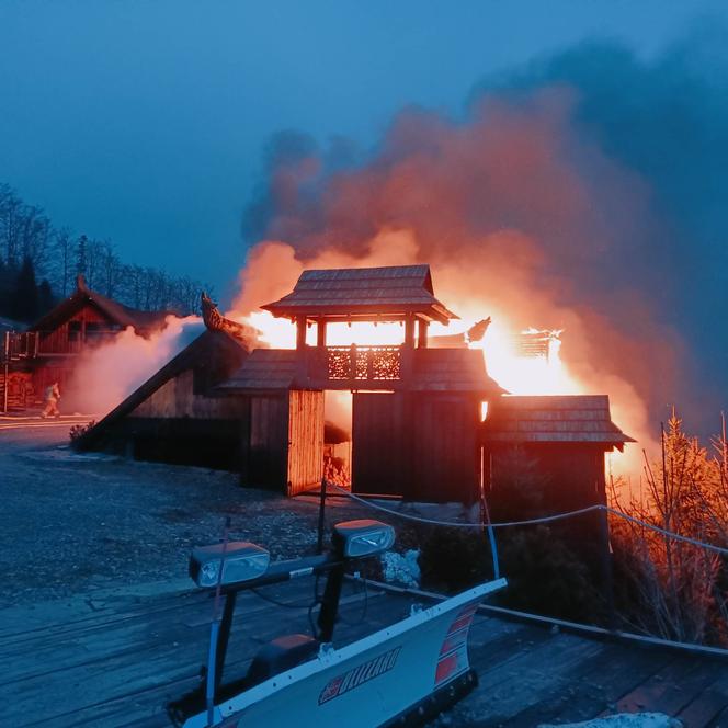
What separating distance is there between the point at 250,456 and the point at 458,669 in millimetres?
13207

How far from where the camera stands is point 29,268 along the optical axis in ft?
215

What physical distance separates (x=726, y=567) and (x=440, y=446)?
6.90 meters

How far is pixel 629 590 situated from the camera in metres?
13.6

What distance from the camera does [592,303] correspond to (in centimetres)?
5622

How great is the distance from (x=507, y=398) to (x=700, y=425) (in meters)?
54.8

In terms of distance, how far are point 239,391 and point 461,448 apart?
618 cm

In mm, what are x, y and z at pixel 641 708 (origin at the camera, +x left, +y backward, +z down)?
(-1871, -4145, 2321)

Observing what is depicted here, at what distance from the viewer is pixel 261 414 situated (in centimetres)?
1705

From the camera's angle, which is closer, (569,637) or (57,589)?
(569,637)

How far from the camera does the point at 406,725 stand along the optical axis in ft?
12.6

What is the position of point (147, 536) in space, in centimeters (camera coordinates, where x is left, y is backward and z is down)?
(377, -1072, 301)

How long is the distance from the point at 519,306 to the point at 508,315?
91.1 inches

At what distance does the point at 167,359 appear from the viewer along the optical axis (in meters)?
32.6

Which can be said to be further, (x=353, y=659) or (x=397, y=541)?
(x=397, y=541)

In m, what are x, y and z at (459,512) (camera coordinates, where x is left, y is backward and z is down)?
(-2.32, -14.90, 3.59)

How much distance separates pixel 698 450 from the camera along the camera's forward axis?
2153cm

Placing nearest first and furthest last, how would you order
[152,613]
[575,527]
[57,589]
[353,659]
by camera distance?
[353,659]
[152,613]
[57,589]
[575,527]

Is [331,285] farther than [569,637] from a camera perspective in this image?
Yes

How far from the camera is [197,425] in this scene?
2000 cm

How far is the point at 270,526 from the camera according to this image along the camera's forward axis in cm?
1216

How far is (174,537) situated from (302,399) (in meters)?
6.58

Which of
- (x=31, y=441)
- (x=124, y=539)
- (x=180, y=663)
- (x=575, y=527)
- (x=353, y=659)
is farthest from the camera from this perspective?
(x=31, y=441)
